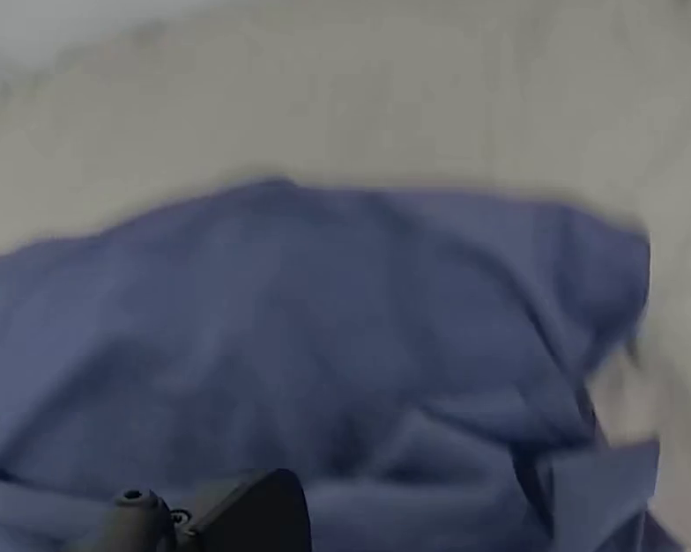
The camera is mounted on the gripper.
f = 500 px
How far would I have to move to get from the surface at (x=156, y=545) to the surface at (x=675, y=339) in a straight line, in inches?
8.4
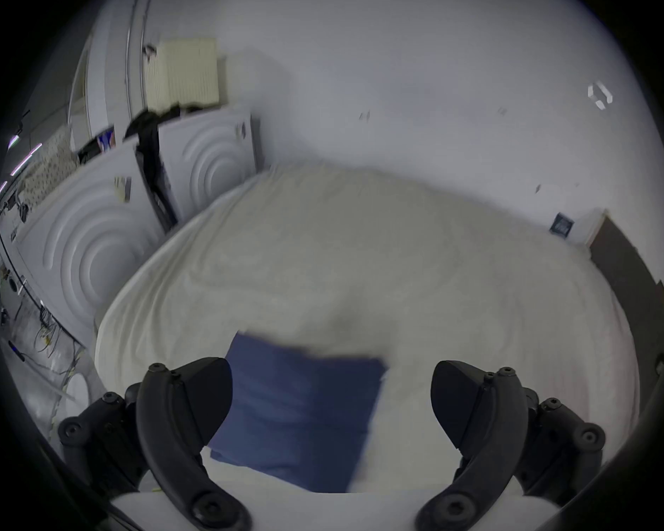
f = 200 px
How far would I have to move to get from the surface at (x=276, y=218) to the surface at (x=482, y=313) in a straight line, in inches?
22.8
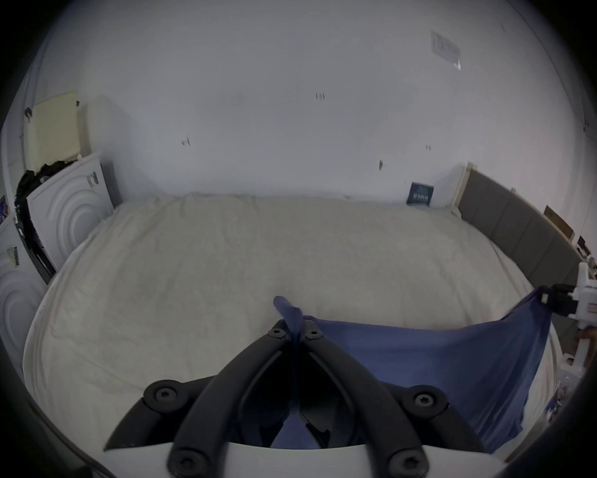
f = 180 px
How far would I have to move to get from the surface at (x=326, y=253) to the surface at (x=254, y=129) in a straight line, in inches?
25.2
